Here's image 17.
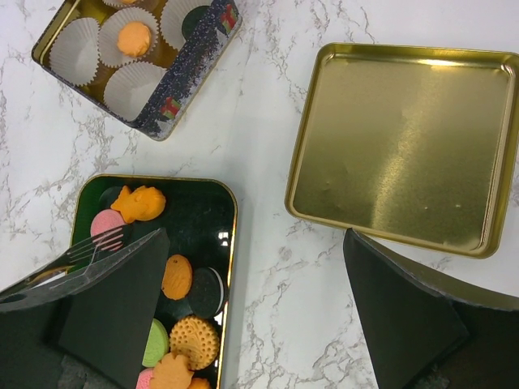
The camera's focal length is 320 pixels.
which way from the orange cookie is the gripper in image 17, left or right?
Right
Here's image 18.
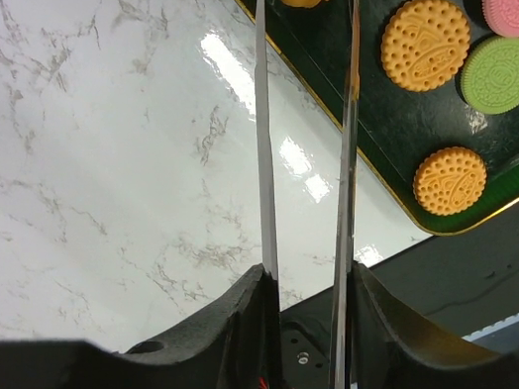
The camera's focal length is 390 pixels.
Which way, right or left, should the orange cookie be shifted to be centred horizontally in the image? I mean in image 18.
Left
